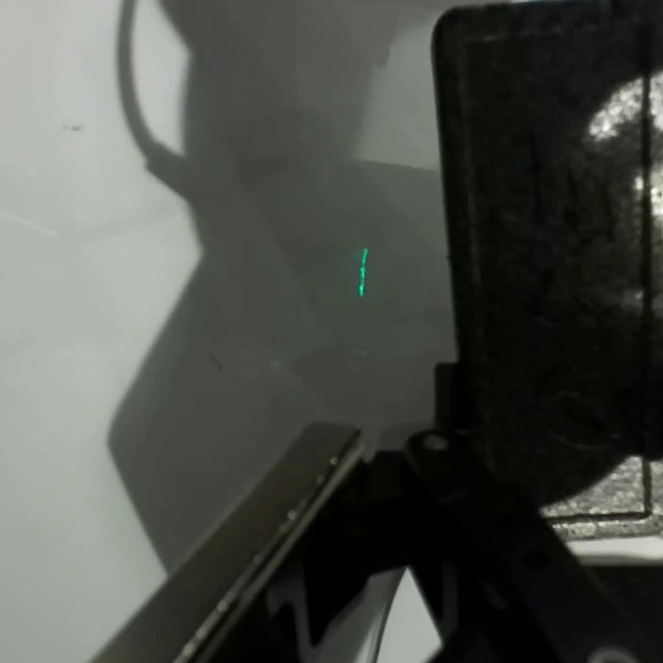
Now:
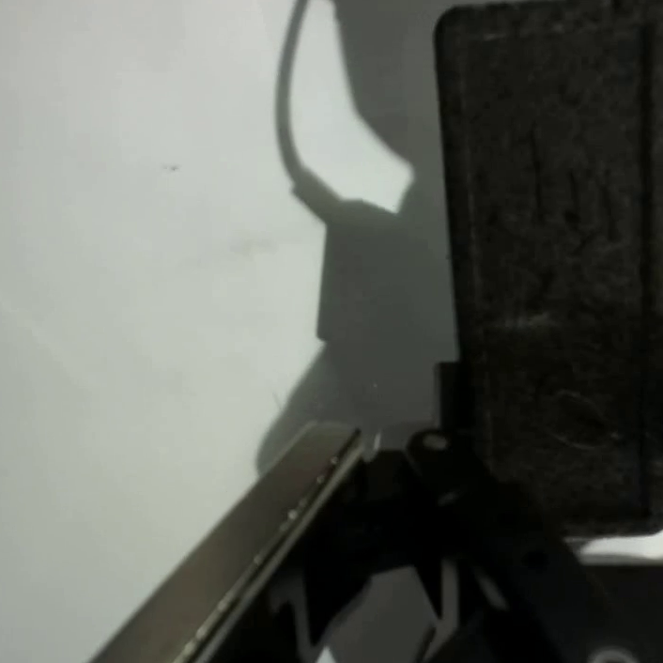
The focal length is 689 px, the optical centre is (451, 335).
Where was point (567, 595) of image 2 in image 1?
on the gripper
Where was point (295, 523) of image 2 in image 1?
on the gripper
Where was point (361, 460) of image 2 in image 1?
on the gripper
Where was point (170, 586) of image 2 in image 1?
on the gripper
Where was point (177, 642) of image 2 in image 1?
on the gripper
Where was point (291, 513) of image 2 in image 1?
on the gripper
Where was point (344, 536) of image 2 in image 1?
on the gripper
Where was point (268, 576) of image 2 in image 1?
on the gripper
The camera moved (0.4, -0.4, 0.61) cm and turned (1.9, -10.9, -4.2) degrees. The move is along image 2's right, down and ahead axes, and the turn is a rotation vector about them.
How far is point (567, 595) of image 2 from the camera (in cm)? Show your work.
In image 1: it moves with the camera, so can't triangulate
Estimated depth: about 7.9 cm
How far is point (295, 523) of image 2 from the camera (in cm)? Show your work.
In image 1: it moves with the camera, so can't triangulate
Estimated depth: about 9.9 cm
